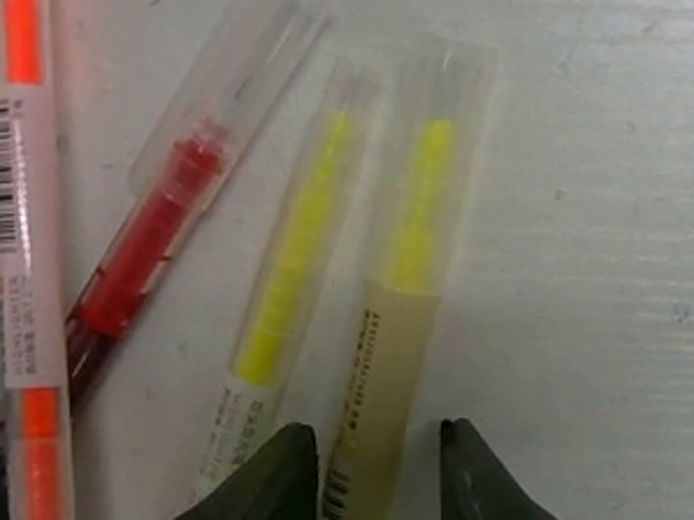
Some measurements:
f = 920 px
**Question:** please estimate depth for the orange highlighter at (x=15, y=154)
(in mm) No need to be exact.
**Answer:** Approx. 154 mm.

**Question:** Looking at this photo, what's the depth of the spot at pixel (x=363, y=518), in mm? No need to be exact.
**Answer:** Approx. 153 mm.

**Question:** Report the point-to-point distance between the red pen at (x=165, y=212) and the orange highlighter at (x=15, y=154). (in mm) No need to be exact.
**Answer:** Approx. 26 mm.

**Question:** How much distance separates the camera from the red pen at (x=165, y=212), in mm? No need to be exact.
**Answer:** Approx. 154 mm.

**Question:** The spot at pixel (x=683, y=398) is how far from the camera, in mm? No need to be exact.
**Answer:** Approx. 139 mm.

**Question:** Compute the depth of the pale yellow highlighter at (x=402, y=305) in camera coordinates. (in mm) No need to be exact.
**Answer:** Approx. 149 mm.

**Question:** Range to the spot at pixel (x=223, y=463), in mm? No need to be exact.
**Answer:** Approx. 154 mm.

